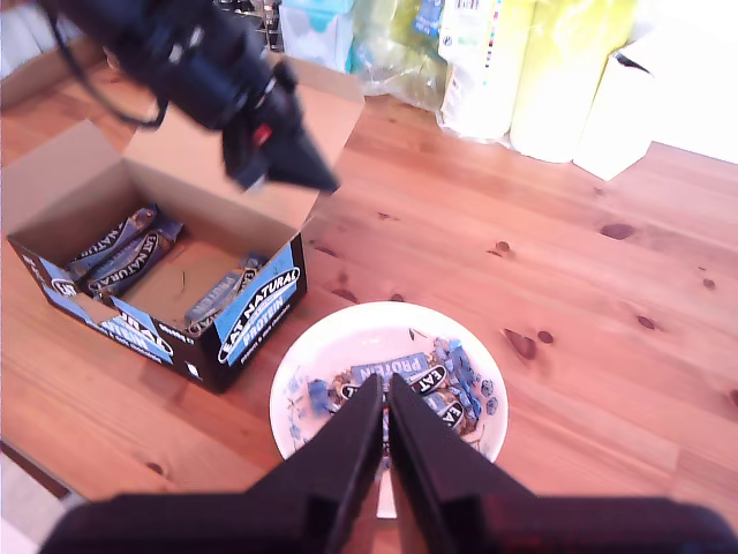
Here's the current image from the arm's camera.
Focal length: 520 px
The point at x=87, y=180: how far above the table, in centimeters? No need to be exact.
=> 8 centimeters
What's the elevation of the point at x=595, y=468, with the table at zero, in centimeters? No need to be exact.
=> 0 centimeters
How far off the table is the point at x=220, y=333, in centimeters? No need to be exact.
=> 7 centimeters
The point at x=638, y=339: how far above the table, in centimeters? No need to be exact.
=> 0 centimeters
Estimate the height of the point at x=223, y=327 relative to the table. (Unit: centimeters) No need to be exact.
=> 7 centimeters
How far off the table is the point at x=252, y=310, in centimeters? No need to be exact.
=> 6 centimeters
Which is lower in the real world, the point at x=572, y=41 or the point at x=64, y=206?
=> The point at x=64, y=206
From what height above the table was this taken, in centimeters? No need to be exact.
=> 41 centimeters
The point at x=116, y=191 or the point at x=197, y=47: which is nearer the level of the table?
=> The point at x=116, y=191
